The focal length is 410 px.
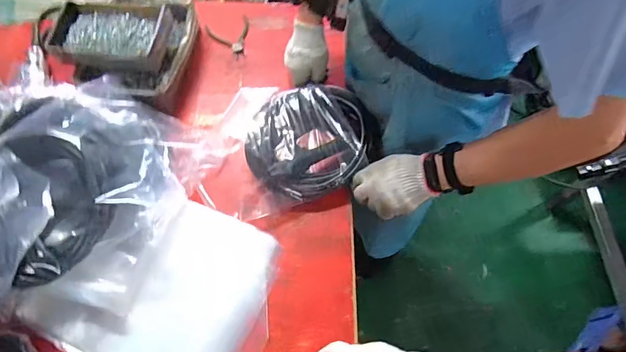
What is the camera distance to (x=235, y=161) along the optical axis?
29.72 inches

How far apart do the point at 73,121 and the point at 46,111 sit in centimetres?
4.9

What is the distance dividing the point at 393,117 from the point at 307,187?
19.3 centimetres

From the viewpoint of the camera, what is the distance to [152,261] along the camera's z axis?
66.4 centimetres

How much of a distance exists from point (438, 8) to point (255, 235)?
44.6cm

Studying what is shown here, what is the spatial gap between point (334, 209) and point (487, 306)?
113.3cm

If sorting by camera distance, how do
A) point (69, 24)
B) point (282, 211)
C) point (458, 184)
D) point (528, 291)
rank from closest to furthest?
point (458, 184)
point (282, 211)
point (69, 24)
point (528, 291)

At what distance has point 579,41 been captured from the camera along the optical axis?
0.383 m

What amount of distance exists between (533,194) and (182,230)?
152.7 centimetres

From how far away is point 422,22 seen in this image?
0.528m

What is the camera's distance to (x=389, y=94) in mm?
657

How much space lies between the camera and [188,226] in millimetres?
681

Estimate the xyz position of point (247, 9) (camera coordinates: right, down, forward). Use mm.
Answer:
(-153, -389, 958)

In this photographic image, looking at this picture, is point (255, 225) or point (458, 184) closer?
point (458, 184)

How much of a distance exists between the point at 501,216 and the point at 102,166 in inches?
66.74

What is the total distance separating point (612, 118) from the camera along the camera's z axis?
1.408ft

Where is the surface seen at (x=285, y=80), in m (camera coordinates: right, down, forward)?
(-0.060, -0.209, 0.891)

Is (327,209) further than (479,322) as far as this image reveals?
No

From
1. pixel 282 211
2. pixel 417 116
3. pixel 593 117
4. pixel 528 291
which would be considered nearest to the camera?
pixel 593 117

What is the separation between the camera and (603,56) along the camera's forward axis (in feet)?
1.213

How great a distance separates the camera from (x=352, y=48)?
693 millimetres

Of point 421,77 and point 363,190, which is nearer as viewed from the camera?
point 421,77

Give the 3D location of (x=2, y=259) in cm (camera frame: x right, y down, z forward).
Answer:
(-41.7, 11.3, 55.2)
